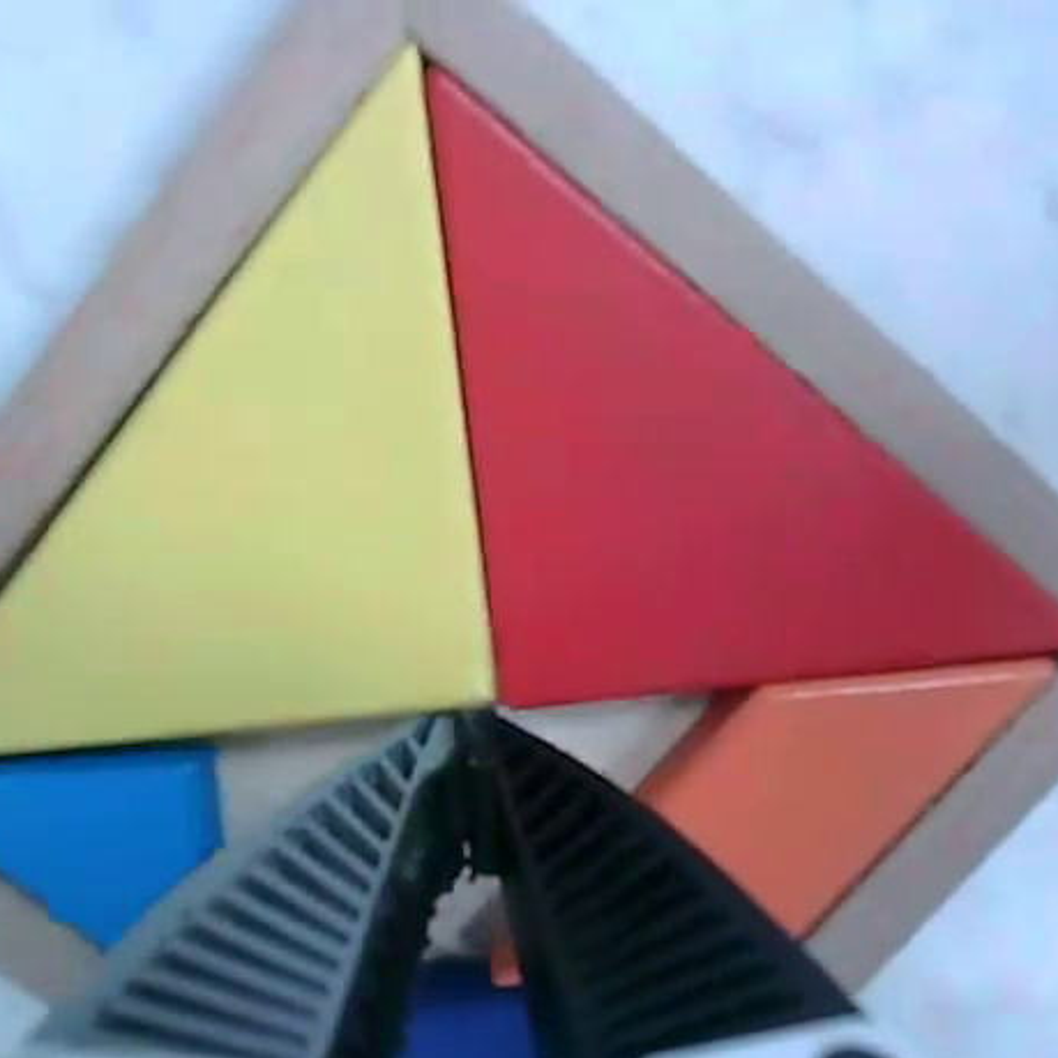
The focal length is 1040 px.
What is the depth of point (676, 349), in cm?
11.8
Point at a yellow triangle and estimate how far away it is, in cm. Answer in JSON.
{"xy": [263, 558], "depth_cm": 11.8}
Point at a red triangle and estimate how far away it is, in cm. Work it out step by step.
Pixel: (694, 529)
Edges: (497, 656), (764, 348)
Apparent span = sqrt((764 - 497)^2 + (656 - 348)^2) = 408 px
Real span: about 4.7 cm
Depth = focal length * real span / apparent span = 1040 * 4.7 / 408 = 12.0 cm
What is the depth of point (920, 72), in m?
0.120
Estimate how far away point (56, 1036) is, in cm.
7.9
